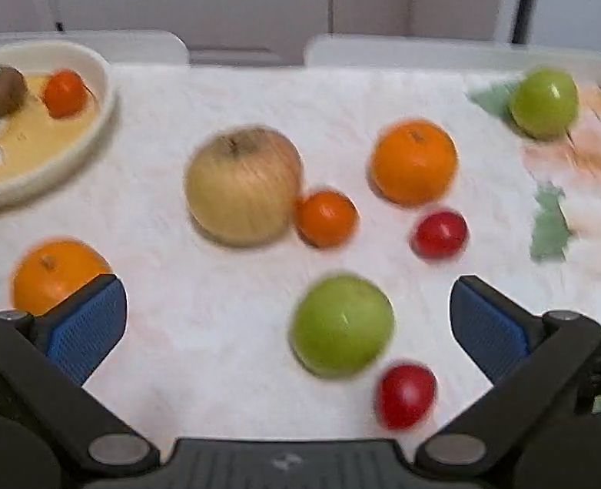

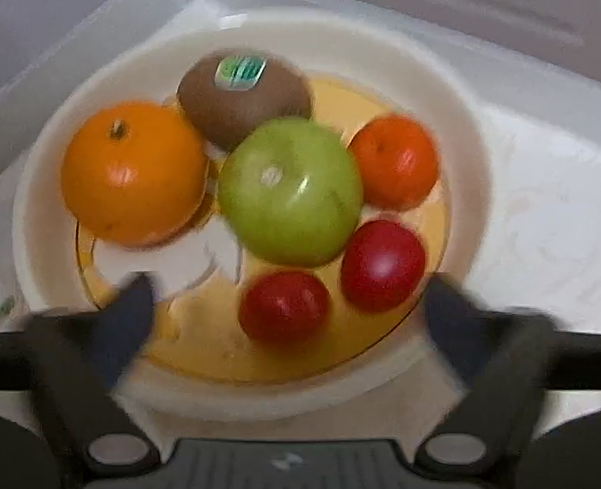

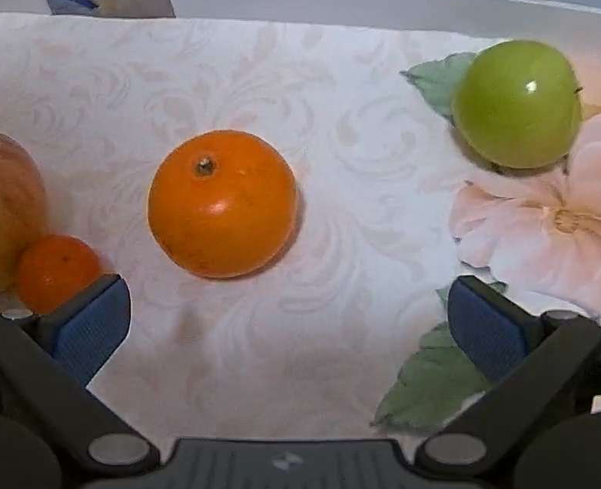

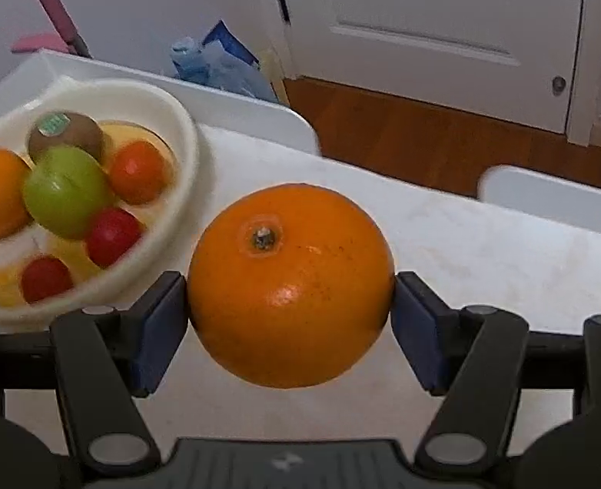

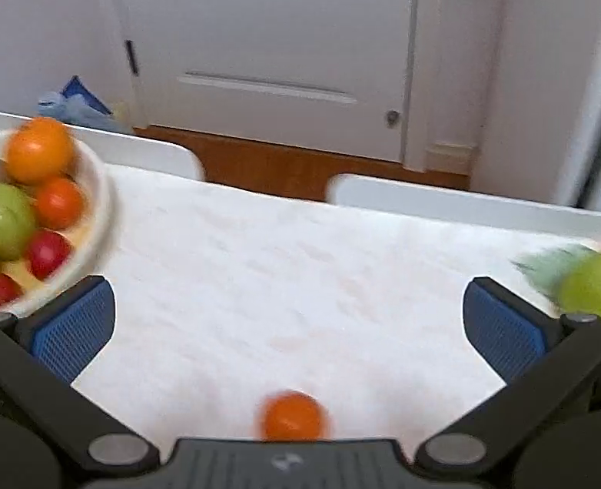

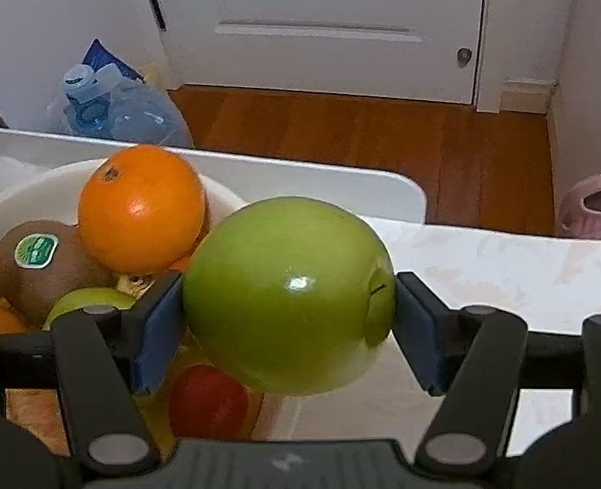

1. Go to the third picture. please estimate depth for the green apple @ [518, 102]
Approximately 199 mm
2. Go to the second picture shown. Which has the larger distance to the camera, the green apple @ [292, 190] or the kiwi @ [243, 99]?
The kiwi
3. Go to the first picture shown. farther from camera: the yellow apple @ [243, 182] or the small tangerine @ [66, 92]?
The small tangerine
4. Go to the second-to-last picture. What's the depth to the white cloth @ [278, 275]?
Approximately 382 mm
